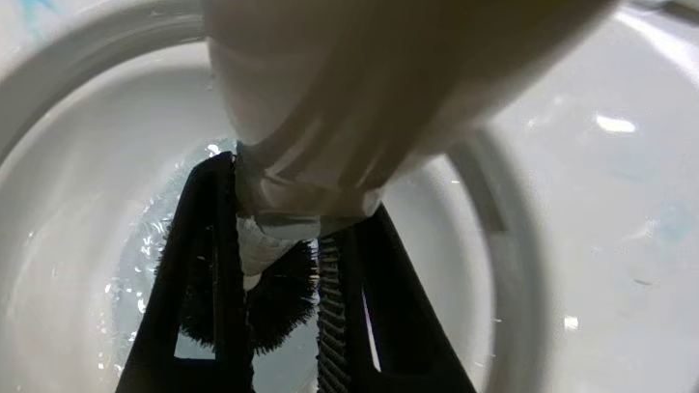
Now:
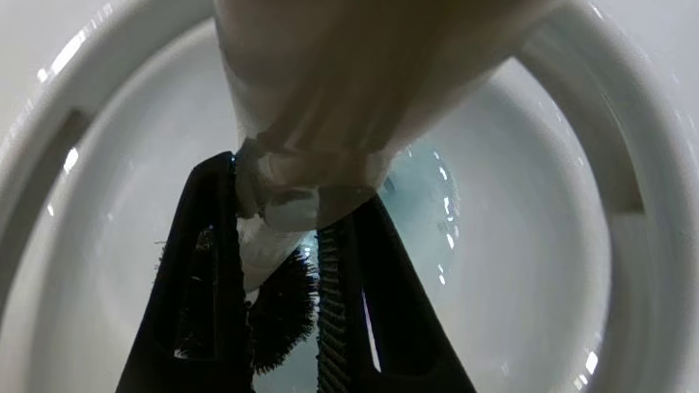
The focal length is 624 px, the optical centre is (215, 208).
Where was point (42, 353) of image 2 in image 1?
out of view
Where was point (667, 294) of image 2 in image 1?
[534, 309]
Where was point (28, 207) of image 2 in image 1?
out of view
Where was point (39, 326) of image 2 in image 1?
out of view
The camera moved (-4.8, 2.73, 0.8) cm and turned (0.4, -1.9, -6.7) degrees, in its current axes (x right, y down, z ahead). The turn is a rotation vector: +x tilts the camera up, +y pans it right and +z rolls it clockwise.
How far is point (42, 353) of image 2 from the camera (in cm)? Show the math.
In image 1: out of view, so can't triangulate
Estimated depth ≈ 32.7 cm
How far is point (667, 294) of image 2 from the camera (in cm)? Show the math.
In image 1: (534, 309)
Lens distortion: small
Corrected for the turn = (534, 309) rotated by (-0.4, 1.9, 6.7) degrees = (546, 354)
Shift in x = 546 − 667 = -121 px
Pixels from centre = 546 − 215 = 331 px
Depth = (focal length × move right − pixels from centre × move ahead) / shift = (624 × (-4.8) − 331 × 0.8) / (-121) = (-2995.2 − 264.8) / (-121) = -3260 / (-121) = 26.9 cm
